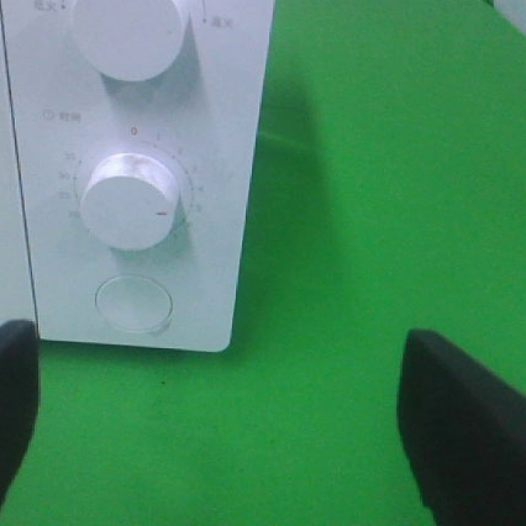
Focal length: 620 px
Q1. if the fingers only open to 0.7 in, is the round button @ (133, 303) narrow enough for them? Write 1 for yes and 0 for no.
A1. 0

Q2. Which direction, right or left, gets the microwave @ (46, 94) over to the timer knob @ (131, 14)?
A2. right

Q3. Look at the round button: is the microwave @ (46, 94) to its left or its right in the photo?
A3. left

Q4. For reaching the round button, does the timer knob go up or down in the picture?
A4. down

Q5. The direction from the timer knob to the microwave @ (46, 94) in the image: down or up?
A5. down

